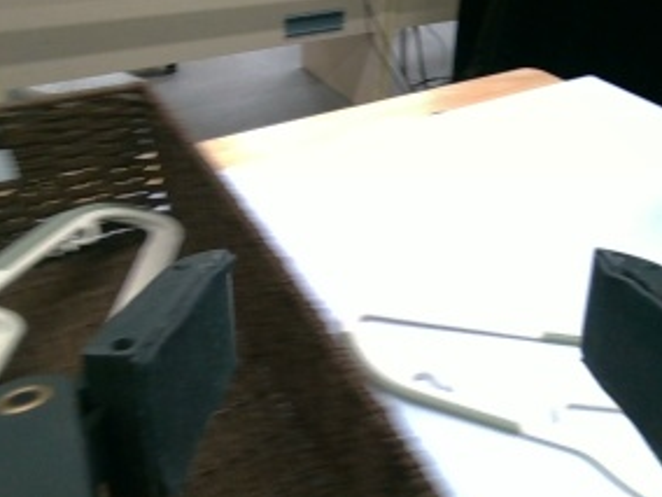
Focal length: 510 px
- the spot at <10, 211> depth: 34.6 cm
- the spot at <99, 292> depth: 35.1 cm
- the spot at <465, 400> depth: 29.2 cm
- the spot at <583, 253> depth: 40.4 cm
